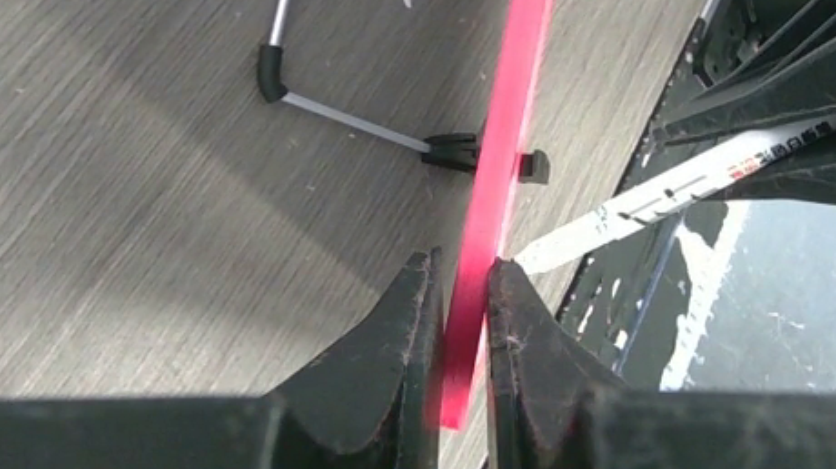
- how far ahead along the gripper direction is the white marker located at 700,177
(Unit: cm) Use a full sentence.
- Along where the gripper points, the separation between its tips and the white marker located at 700,177 is 4.5 centimeters.
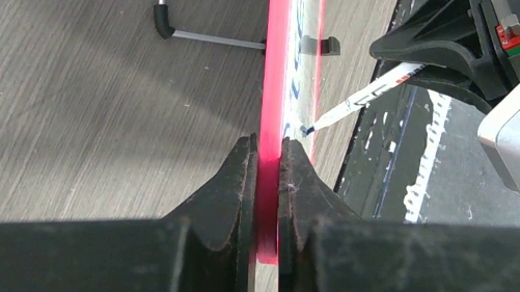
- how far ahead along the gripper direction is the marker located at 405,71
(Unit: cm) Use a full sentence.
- Along where the gripper points, the separation between its tips and the marker located at 405,71 is 10.9 centimeters.
